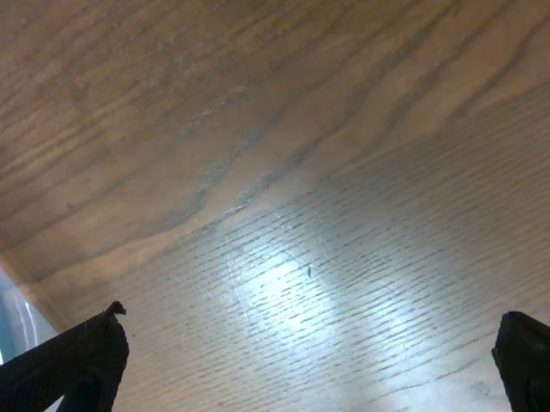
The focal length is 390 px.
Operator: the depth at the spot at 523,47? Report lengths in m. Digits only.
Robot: 0.182
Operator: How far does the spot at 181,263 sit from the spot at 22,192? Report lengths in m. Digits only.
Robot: 0.100
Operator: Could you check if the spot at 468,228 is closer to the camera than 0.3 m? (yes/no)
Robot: yes
